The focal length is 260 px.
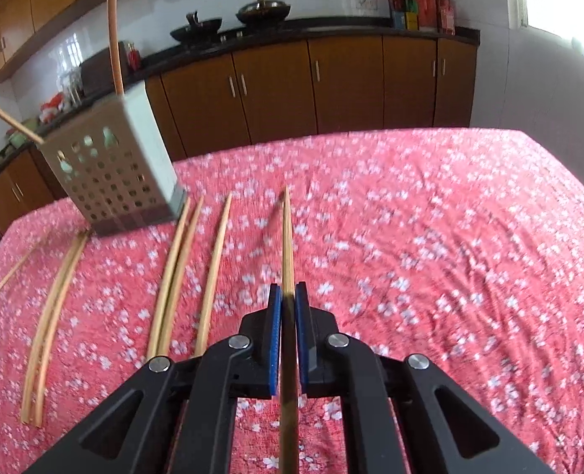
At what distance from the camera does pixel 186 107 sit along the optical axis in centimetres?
114.1

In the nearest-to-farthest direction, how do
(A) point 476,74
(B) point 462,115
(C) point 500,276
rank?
(C) point 500,276 < (A) point 476,74 < (B) point 462,115

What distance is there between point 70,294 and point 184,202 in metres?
0.175

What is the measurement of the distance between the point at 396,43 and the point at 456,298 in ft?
4.803

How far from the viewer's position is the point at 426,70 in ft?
3.750

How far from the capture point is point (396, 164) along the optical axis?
286mm

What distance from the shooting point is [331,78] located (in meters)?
1.157

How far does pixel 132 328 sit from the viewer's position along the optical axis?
170mm

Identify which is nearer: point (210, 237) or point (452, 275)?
point (452, 275)

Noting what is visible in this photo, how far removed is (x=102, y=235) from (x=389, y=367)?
32.9cm

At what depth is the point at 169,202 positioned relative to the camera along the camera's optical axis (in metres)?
0.247

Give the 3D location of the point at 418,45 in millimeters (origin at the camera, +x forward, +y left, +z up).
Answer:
(1029, -723, 1069)

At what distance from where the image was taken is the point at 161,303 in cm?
18.1

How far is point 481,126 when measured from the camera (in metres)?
1.323

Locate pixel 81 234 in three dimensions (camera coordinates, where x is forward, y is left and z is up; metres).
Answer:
(0.266, 0.286, 0.000)

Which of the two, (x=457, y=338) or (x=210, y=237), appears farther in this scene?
(x=210, y=237)

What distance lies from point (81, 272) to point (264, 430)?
25.3 centimetres

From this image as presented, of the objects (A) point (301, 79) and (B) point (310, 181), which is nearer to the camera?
(B) point (310, 181)

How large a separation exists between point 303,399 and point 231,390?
8.3cm

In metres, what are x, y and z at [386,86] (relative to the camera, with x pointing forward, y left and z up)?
(1.211, -0.537, 0.846)

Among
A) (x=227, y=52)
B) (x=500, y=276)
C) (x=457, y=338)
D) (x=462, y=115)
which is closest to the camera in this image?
(x=457, y=338)

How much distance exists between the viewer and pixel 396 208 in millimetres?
233

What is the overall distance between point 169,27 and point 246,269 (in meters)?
1.886
